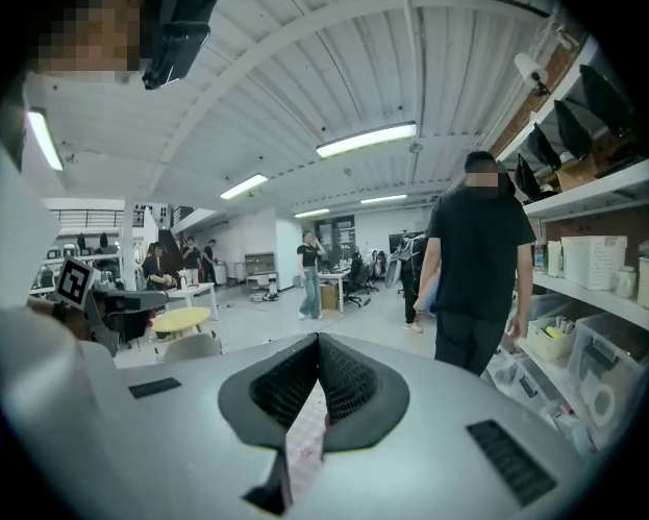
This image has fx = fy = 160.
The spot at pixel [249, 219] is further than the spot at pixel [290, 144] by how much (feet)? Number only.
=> 10
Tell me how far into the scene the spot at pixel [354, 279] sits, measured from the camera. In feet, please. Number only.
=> 10
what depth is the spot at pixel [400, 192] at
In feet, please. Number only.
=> 12
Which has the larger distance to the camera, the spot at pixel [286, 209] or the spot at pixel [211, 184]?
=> spot at pixel [286, 209]
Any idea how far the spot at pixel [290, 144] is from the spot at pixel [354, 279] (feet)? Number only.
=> 9
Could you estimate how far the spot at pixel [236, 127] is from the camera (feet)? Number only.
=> 5
